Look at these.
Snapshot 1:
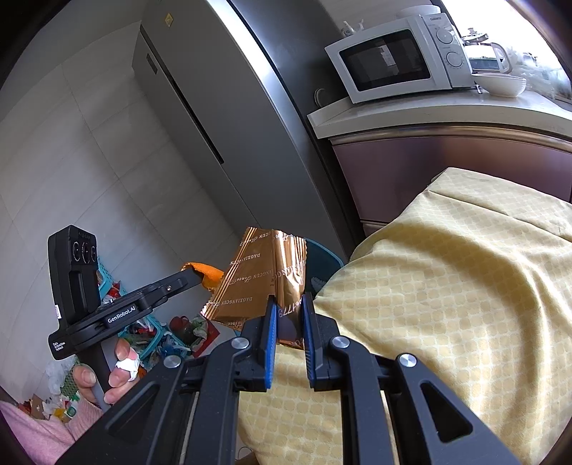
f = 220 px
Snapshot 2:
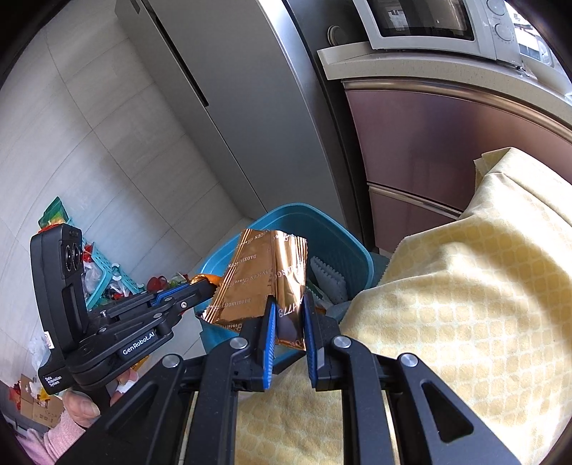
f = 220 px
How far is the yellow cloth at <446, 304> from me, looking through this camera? 10.4 centimeters
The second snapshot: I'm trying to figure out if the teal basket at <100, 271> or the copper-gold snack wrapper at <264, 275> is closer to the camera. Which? the copper-gold snack wrapper
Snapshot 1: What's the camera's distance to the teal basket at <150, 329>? 102.3 centimeters
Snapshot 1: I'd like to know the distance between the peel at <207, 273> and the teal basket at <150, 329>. 116.3 centimeters
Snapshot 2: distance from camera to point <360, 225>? 79.7 centimeters
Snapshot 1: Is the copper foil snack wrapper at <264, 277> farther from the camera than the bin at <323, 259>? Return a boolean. false
